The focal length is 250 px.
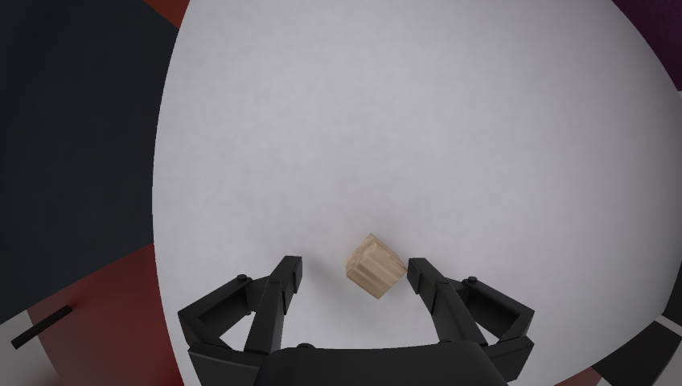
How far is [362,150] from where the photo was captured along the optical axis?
146mm

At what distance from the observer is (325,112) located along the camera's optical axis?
0.143 m

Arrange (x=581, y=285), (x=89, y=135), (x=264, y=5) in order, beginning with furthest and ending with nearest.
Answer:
(x=89, y=135), (x=581, y=285), (x=264, y=5)

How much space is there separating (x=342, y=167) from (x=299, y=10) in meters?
0.110

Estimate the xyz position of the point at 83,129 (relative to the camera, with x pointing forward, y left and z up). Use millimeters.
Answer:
(277, 479, 119)

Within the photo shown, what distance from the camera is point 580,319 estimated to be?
17.4 cm

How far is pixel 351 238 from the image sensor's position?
6.01 inches

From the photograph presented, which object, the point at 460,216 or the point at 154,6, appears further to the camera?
the point at 154,6

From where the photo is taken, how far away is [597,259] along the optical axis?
0.164 meters

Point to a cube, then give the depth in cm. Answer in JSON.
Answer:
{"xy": [374, 267], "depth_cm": 13.0}

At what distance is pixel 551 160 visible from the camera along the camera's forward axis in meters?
0.149

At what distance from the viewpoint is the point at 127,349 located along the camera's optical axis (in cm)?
121.4

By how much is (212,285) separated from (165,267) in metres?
0.043

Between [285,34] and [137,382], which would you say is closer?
[285,34]

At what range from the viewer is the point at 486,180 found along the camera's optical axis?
0.150 meters

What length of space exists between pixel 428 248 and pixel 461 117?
0.088 m

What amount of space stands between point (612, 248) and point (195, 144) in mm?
427

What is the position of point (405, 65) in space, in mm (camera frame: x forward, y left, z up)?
(140, -41, 80)
